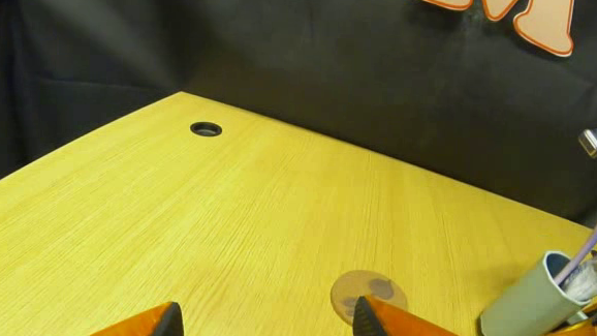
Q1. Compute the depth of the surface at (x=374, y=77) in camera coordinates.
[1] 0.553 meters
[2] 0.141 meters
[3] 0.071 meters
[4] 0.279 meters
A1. 1

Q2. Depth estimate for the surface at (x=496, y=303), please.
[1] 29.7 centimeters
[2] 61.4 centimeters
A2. 1

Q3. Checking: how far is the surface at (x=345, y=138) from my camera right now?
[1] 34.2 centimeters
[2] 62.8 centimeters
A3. 2

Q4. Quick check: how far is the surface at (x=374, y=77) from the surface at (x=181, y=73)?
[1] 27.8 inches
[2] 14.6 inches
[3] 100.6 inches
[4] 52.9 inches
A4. 2

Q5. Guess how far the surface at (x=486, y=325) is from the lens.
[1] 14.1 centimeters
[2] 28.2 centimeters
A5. 2

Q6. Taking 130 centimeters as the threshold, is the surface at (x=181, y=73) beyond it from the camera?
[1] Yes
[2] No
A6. 2

